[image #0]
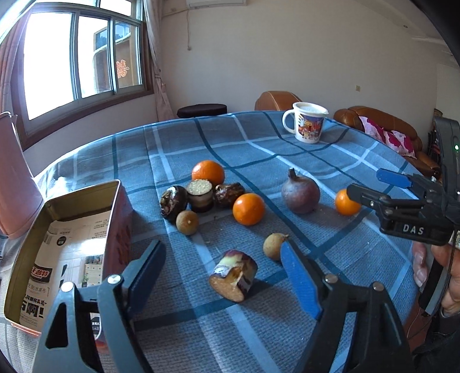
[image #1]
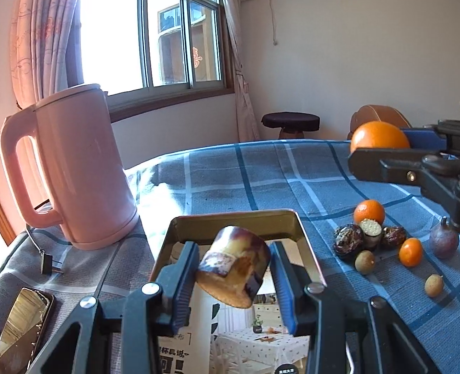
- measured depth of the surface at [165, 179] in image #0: 29.3 cm
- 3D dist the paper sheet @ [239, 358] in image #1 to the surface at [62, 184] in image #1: 29.3 cm
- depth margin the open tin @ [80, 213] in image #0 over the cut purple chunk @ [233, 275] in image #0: 8.0 cm
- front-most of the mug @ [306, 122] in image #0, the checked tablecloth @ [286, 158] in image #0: the checked tablecloth
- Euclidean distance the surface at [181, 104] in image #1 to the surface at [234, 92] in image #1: 98.2 cm
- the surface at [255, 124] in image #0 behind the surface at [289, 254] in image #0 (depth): 37.1 cm
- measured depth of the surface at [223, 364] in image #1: 13.3 cm
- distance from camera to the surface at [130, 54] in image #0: 148.1 cm
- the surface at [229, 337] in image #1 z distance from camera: 15.6 cm
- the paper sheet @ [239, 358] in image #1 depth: 13.7 cm
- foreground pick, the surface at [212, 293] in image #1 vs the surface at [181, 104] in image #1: the surface at [212, 293] in image #1
